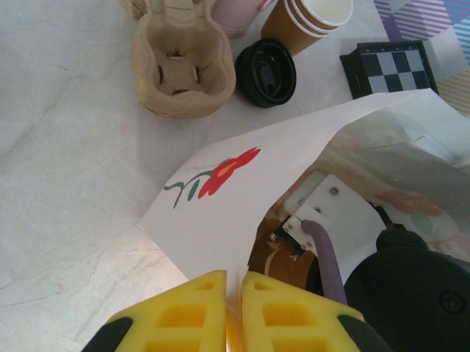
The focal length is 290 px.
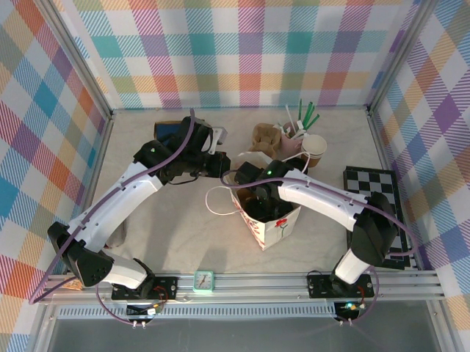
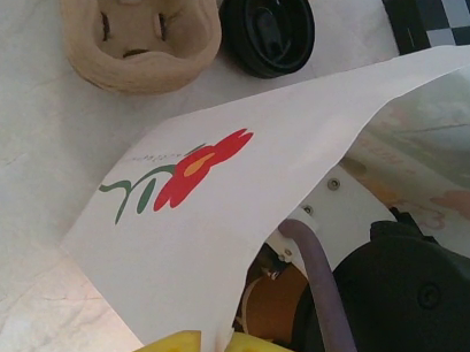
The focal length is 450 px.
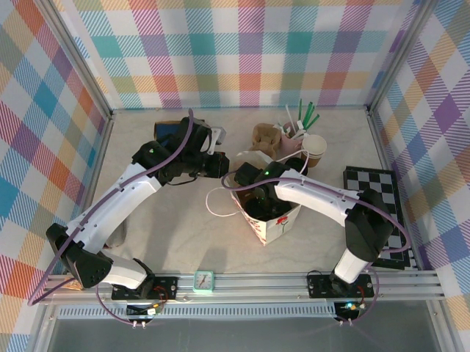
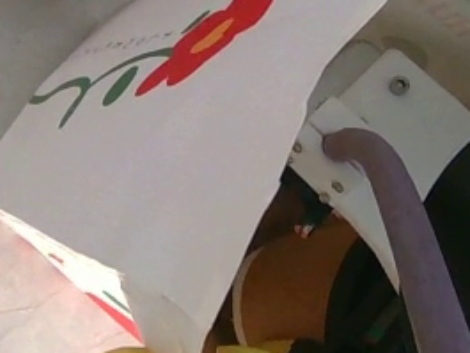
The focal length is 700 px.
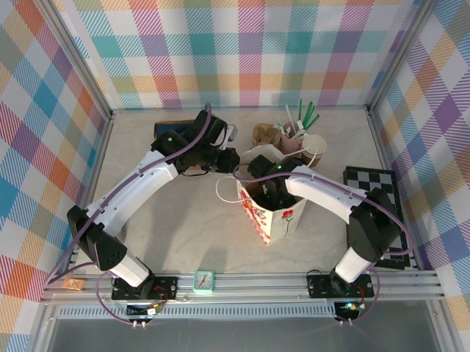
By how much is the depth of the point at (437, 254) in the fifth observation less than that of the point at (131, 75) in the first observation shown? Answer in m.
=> 0.238 m
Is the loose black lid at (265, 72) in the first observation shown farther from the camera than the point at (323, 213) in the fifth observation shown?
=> yes
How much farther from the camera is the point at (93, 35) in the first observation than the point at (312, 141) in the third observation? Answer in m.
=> 0.227 m
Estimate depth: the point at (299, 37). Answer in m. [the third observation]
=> 0.426 m
